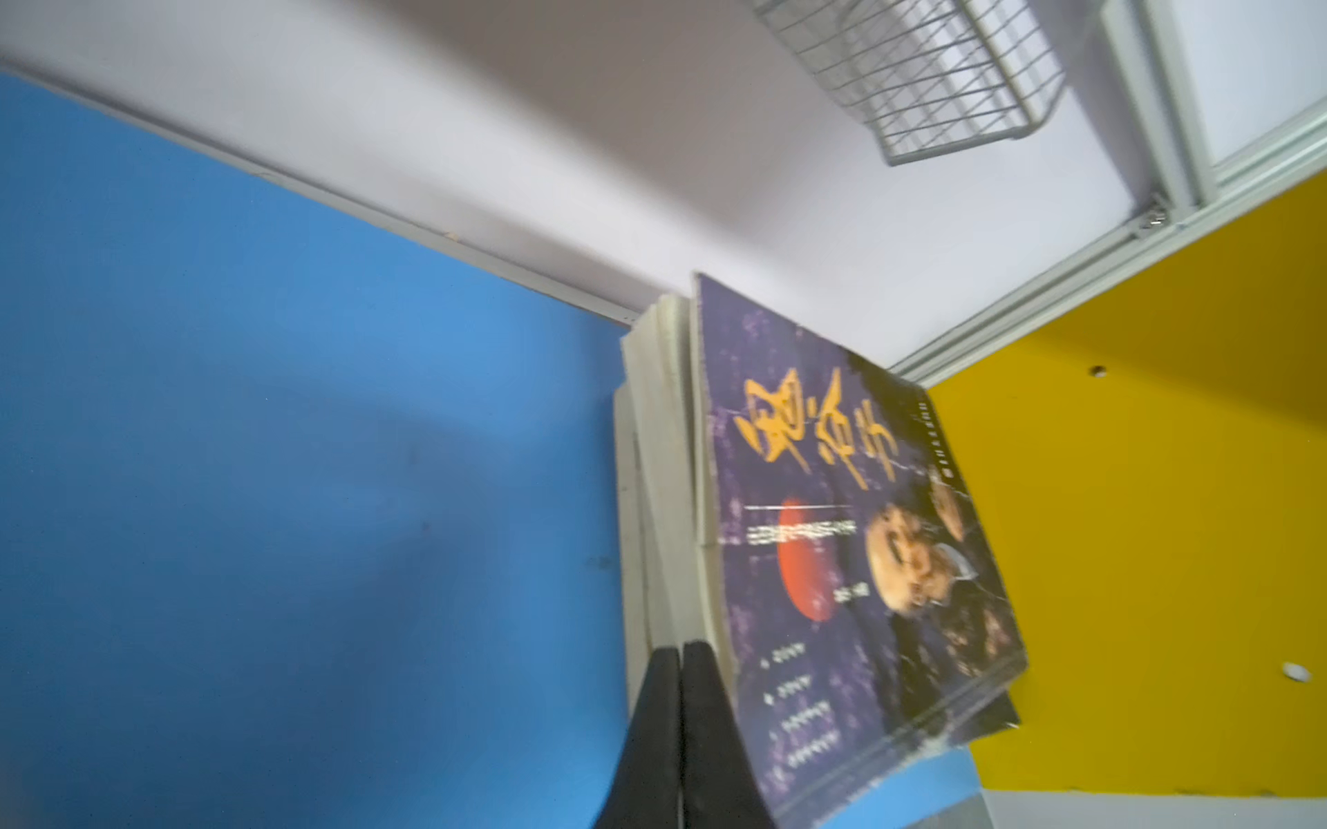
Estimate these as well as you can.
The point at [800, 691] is 47 millimetres above the table.
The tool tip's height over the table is 60 millimetres.
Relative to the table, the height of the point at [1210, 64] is 268 millimetres.
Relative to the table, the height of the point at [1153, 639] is 94 millimetres.
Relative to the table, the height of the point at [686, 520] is 50 millimetres.
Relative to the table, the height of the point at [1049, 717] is 43 millimetres.
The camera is 146 millimetres above the table.
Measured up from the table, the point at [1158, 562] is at 109 millimetres.
